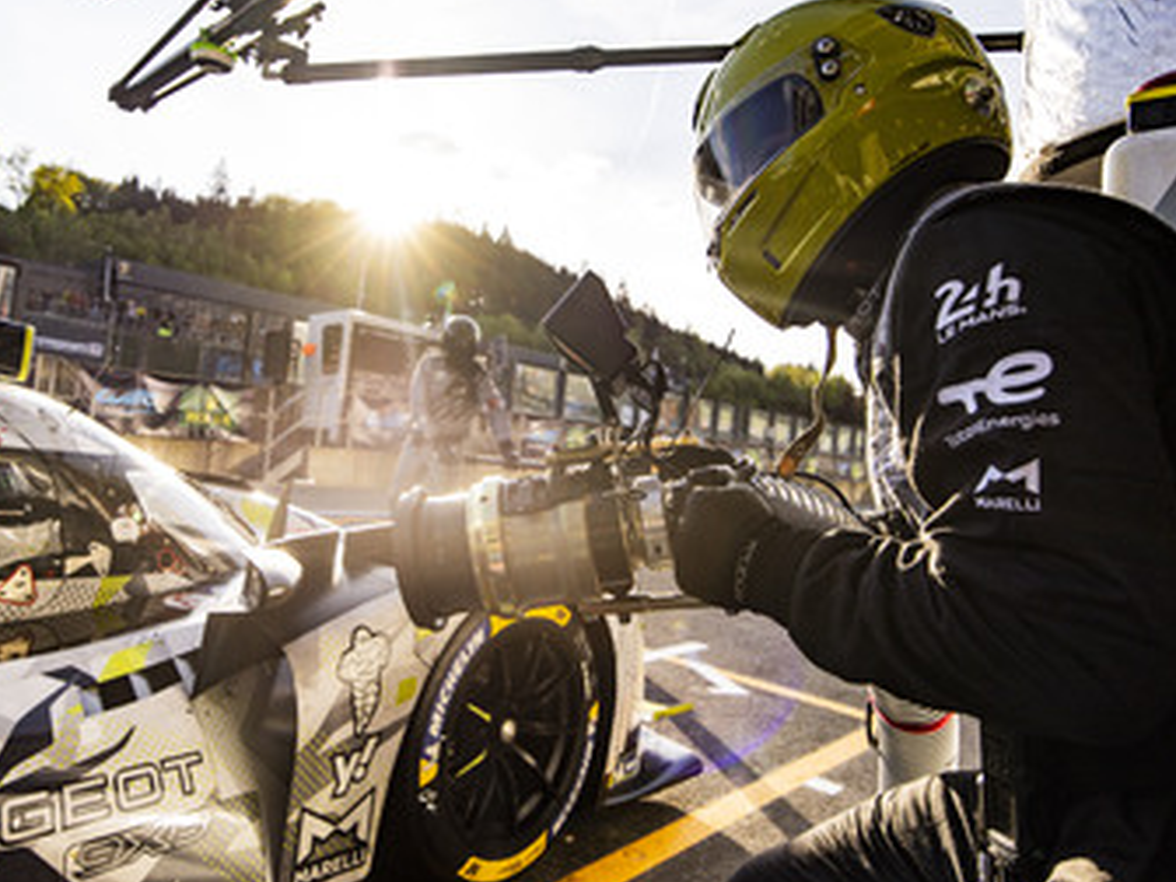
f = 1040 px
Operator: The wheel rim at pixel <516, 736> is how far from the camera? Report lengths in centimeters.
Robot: Around 250.8 centimeters.
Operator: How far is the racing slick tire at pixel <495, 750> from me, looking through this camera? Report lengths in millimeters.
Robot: It's roughly 2452 millimeters from the lens.
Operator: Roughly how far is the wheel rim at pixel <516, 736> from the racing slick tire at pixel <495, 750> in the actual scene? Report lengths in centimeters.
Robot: Best guess: 7.6 centimeters.
